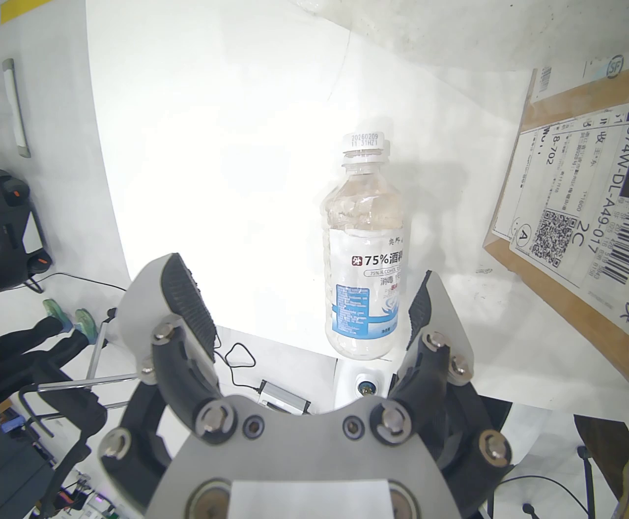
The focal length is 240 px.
The 3D distance between the point at (267, 202) and the point at (498, 334) comes to 26.7cm.
The point at (307, 381) lies at roughly 112.5cm from the camera.
From the viewpoint of this photo, the point at (521, 436) is 60.7cm away.
The z-distance from the camera to the point at (367, 407) is 6.0cm.
The depth at the point at (498, 334) is 22.6cm.
The point at (73, 132) is at a depth of 98.0cm.
The distance between the lens and the point at (267, 202) is 23.5cm.
The range from the camera to the point at (428, 78) is 16.5cm.
